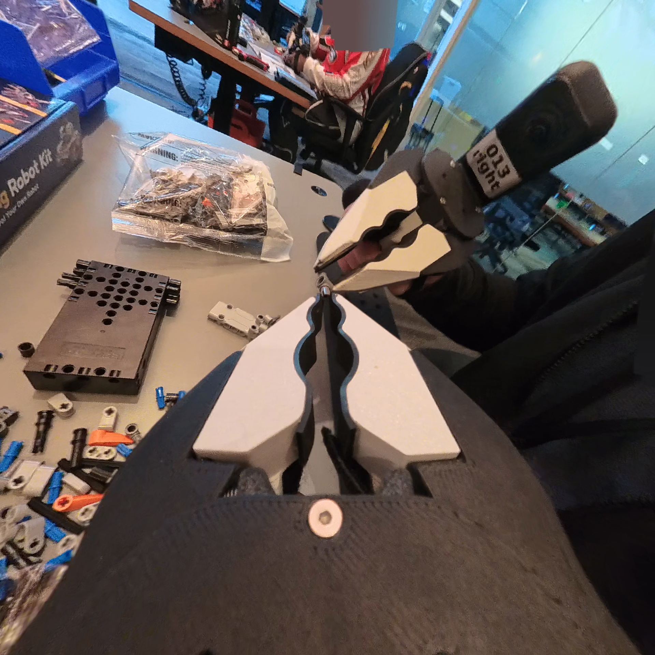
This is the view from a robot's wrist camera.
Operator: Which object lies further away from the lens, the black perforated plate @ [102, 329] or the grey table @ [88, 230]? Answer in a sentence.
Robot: Looking at the black perforated plate @ [102, 329] and the grey table @ [88, 230], the one further back is the grey table.
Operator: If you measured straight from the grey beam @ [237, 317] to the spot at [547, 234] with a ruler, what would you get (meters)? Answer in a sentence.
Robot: The distance from the grey beam @ [237, 317] to the spot at [547, 234] is 3.263 meters.
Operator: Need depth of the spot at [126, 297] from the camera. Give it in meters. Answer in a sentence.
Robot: The spot at [126, 297] lies at roughly 0.217 meters from the camera.
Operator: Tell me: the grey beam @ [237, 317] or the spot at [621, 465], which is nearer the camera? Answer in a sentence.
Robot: Between the grey beam @ [237, 317] and the spot at [621, 465], the one more in the foreground is the spot at [621, 465].
